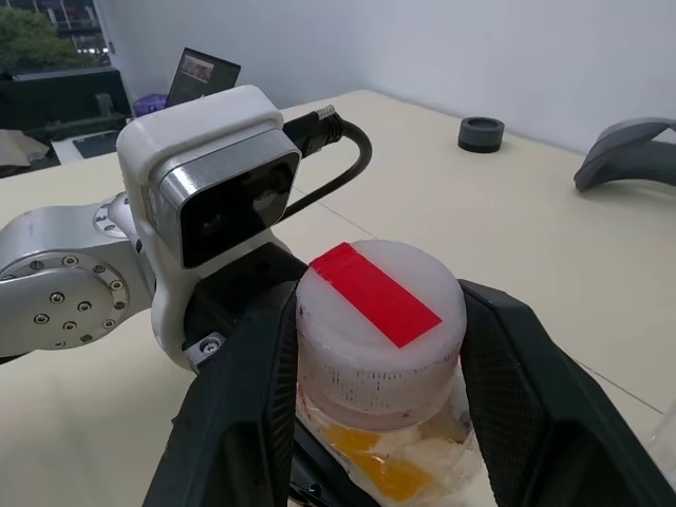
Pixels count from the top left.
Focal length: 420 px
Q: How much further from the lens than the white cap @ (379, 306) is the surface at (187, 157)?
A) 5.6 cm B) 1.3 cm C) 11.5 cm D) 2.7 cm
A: D)
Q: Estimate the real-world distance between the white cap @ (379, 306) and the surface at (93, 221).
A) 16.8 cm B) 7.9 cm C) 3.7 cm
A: A)
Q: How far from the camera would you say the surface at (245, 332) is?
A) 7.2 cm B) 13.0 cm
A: A)
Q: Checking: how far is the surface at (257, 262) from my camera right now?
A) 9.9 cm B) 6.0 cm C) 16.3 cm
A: C)
